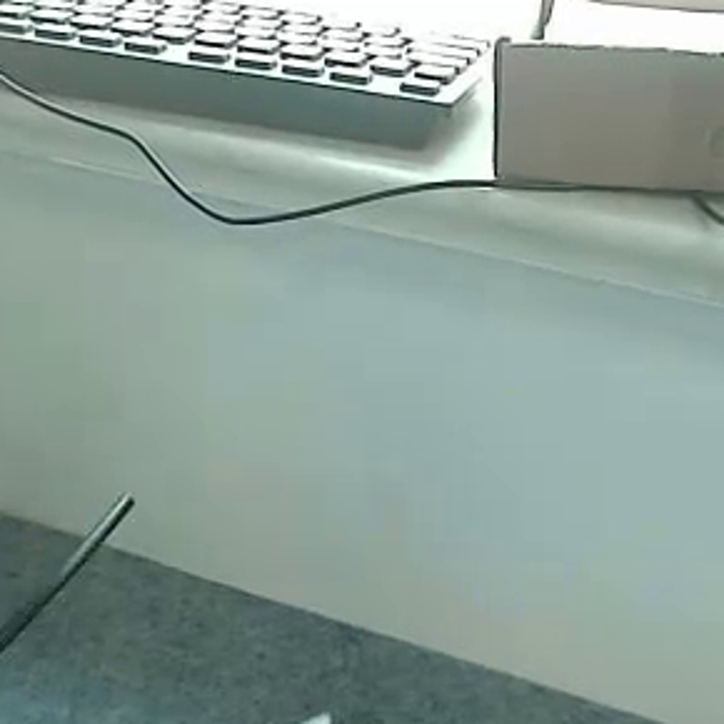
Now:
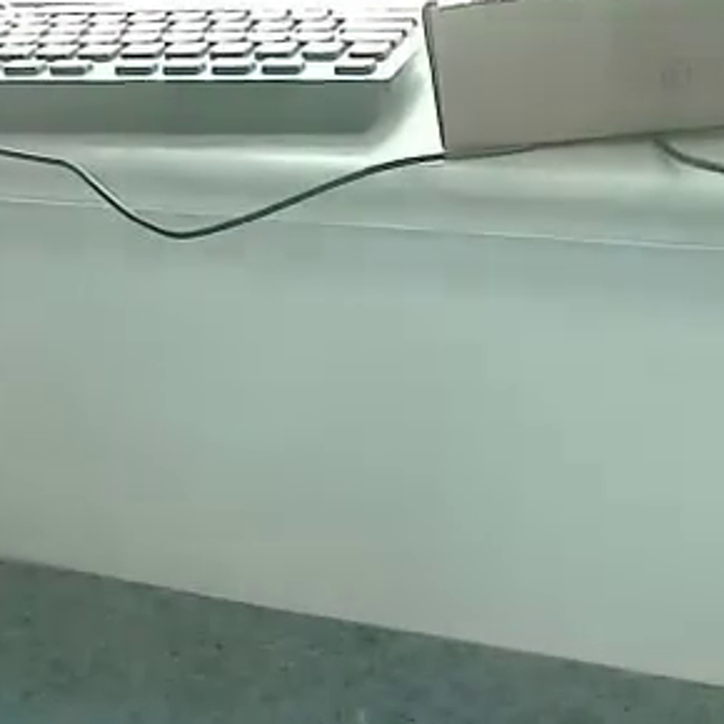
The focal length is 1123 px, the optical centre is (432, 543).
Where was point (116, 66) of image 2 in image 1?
[189, 50]
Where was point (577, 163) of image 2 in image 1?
[620, 209]
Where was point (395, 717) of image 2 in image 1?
[363, 717]
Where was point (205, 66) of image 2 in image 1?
[276, 63]
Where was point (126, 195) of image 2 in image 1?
[183, 175]
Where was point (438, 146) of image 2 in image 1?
[490, 173]
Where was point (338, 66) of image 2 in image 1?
[403, 83]
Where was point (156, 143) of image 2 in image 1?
[218, 130]
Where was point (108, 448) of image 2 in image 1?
[118, 416]
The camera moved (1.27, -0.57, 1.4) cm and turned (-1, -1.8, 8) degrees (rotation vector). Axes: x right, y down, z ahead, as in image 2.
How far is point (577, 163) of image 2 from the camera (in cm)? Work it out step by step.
Same point in image 1: (620, 209)
Lens distortion: small
Corrected for the turn = (620, 209) rotated by (1, 1.8, -8) degrees = (607, 160)
Parallax in x = 607 - 577 = 30 px
Pixels from centre = 607 - 432 = 175 px
Depth = (focal length · move right - pixels from centre · move ahead) / parallax = (1123 · 1.27 - 175 · 1.4) / 30 = (1426.21 - 245) / 30 = 1181.21 / 30 = 39.4 cm
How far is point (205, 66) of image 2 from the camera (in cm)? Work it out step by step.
Same point in image 1: (276, 63)
Lens distortion: small
Corrected for the turn = (276, 63) rotated by (1, 1.8, -8) degrees = (244, 66)
Parallax in x = 244 - 205 = 39 px
Pixels from centre = 244 - 432 = -188 px
Depth = (focal length · move right - pixels from centre · move ahead) / parallax = (1123 · 1.27 - (-188) · 1.4) / 39 = (1426.21 - (-263.2)) / 39 = 1689.41 / 39 = 43.3 cm
